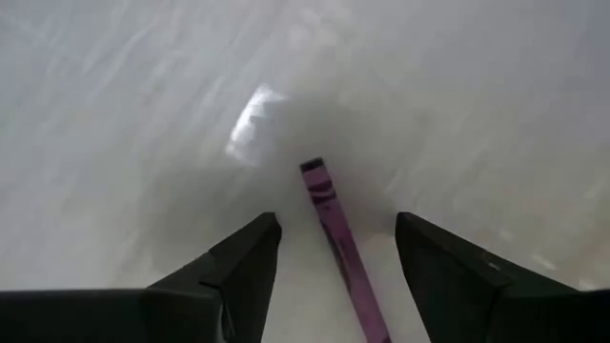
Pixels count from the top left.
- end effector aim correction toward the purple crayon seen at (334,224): 2 mm left, 6 mm up
